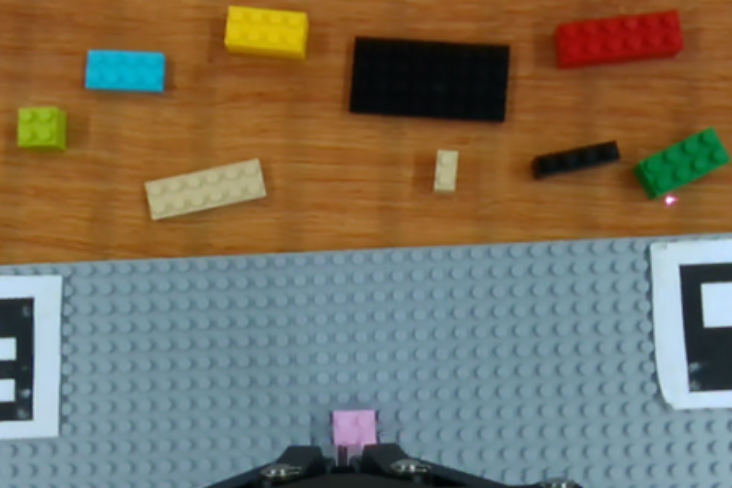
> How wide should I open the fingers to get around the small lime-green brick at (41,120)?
Somewhere near 0.019m.
